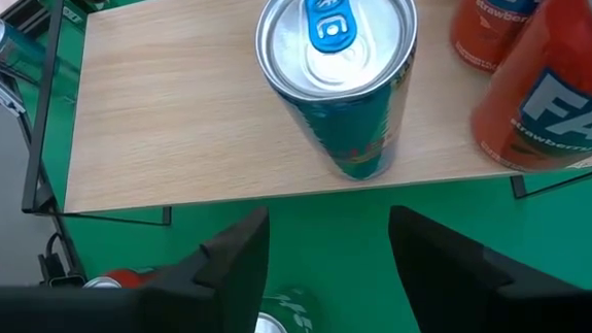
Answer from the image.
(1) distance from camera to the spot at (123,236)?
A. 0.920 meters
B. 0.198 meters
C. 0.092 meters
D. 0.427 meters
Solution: D
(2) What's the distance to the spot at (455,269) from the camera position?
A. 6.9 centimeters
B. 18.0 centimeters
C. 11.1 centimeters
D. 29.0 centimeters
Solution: A
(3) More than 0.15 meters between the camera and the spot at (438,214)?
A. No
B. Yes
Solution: B
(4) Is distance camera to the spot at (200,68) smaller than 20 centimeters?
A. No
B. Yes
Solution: A
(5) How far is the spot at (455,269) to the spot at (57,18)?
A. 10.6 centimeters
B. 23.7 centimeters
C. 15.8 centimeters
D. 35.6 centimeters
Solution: D
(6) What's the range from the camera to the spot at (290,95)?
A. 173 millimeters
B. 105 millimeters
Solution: B
